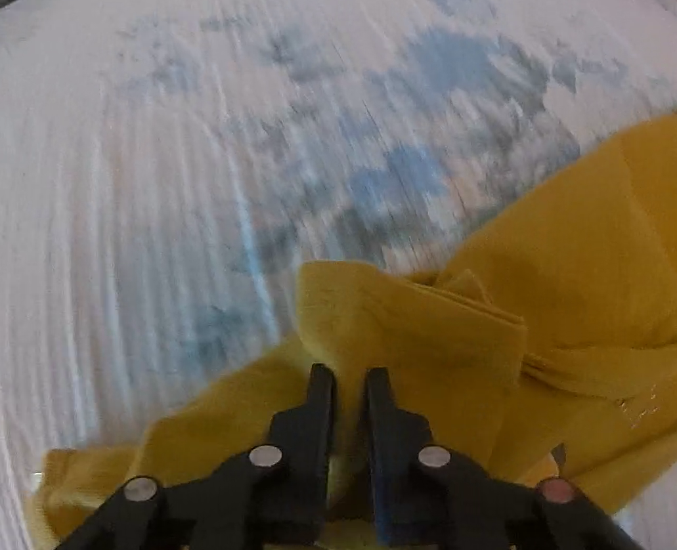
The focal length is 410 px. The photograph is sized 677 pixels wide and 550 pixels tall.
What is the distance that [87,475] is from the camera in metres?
0.122

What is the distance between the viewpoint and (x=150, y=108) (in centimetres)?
21.4

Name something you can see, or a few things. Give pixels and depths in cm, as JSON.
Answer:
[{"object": "bed", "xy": [83, 225], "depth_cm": 18.3}]

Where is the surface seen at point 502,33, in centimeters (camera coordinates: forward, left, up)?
(26.7, -13.2, 19.7)

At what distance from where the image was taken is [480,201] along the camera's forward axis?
202mm

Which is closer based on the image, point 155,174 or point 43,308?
point 43,308

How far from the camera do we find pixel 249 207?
7.53 inches

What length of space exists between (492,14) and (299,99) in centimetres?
20.7

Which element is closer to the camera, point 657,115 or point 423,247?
point 423,247

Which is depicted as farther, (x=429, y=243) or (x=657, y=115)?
(x=657, y=115)

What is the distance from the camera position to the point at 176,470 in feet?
0.378

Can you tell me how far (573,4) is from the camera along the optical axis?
316 mm

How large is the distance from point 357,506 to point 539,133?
23.3 centimetres

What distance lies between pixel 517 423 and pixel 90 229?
219 millimetres

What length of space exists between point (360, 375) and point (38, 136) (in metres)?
0.257

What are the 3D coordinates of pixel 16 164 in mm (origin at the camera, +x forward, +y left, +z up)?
(196, 211, 73)

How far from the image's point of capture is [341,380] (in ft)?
0.383

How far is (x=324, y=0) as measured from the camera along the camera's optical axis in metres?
0.266
